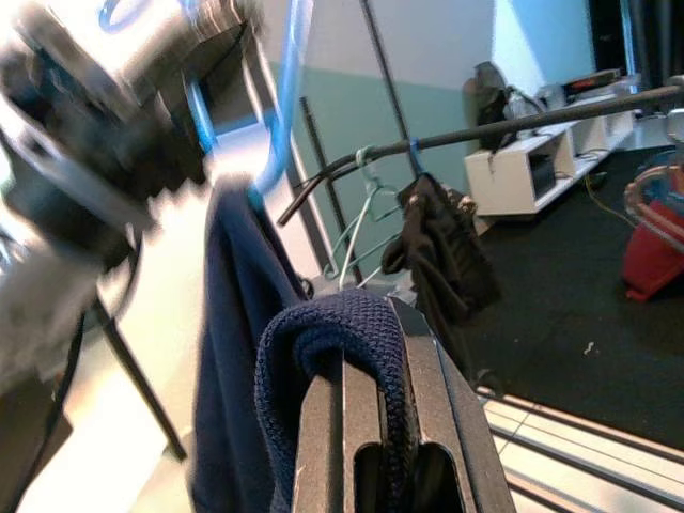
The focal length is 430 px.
Q: Work out how far pixel (40, 189) is from the camera's viewpoint.
A: approximately 0.188m
Q: Can you tell how far the dark garment at (442, 257) is from the camera?
A: approximately 0.750m
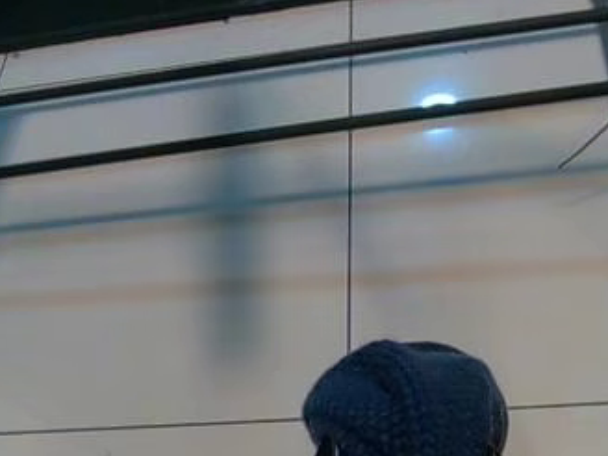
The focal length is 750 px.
Q: Work out how far the dark blue knitted garment at (406, 412) is from the camera's viewpoint.
A: approximately 0.083m
Q: Can you tell how far pixel (0, 63) is from the camera?
A: approximately 1.235m
